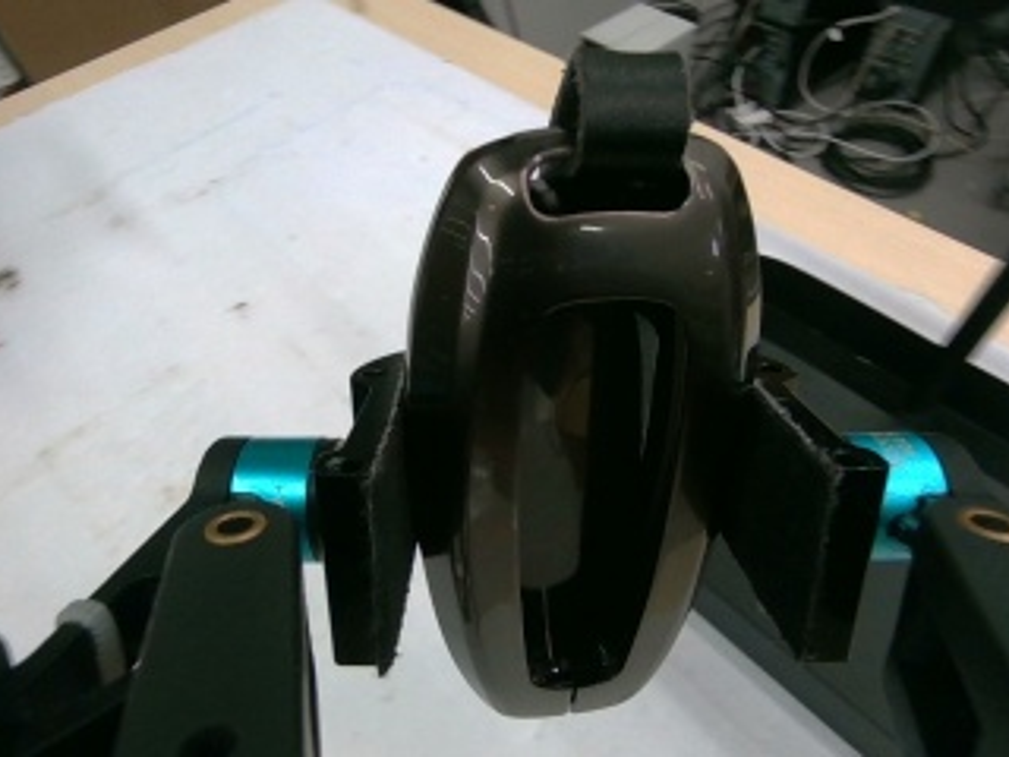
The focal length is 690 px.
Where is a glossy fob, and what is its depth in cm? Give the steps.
Position in the image: (584, 301)
Opposite edges: (406, 370), (739, 399)
Apparent size = √((739 − 406)² + (399 − 370)²) = 334 px
Real size ≈ 4.1 cm
Distance = focal length × real size / apparent size = 690 × 4.1 / 334 = 8.5 cm
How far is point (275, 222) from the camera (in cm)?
42.3
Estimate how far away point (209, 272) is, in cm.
39.9
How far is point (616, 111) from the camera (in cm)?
7.5
